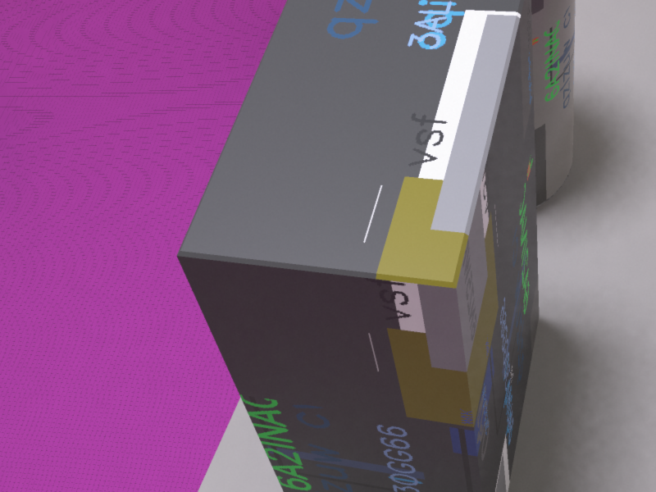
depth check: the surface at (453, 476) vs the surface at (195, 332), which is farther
surface at (195, 332)
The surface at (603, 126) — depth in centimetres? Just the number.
42.6
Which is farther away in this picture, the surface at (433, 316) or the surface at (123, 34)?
surface at (123, 34)
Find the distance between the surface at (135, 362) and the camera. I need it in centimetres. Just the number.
187.2
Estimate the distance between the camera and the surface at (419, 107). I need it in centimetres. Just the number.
23.7
